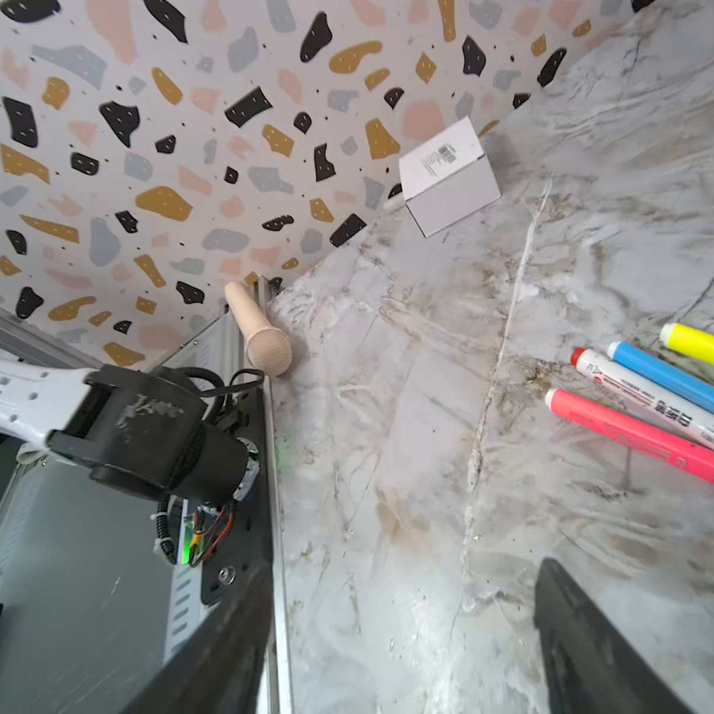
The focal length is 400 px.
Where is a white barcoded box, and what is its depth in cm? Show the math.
Location: (450, 187)
Edges: (405, 200), (486, 155)
Apparent size = √((486 - 405)² + (200 - 155)²) = 93 px
Physical size ≈ 8.9 cm
Distance from the camera = focal length · physical size / apparent size = 400 · 8.9 / 93 = 38.3 cm
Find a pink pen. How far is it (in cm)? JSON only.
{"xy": [636, 435], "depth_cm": 23.1}
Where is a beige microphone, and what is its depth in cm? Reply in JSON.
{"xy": [268, 343], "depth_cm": 43.4}
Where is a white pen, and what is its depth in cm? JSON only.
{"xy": [708, 429], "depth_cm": 21.2}
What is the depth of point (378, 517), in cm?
30.1
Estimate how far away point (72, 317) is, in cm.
56.7
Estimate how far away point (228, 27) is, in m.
0.434
